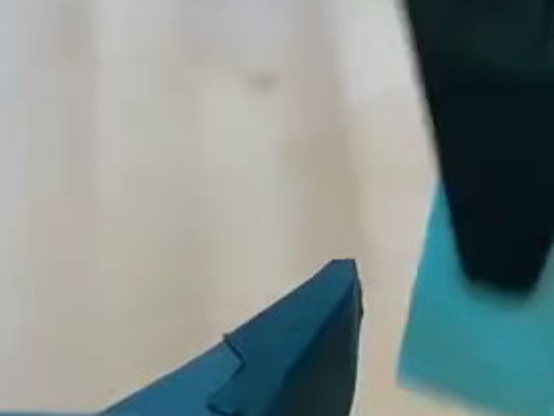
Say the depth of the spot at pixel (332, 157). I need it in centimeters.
Approximately 40.2cm.
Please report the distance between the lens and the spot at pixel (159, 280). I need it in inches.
Roughly 13.2in from the viewpoint.
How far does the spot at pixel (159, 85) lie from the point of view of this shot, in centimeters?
The spot at pixel (159, 85) sits about 37.6cm away.
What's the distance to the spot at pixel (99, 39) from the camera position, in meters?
Roughly 0.373m from the viewpoint.
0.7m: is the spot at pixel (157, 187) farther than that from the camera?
No.
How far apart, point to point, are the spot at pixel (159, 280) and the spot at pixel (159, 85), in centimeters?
My estimate is 11.0cm.
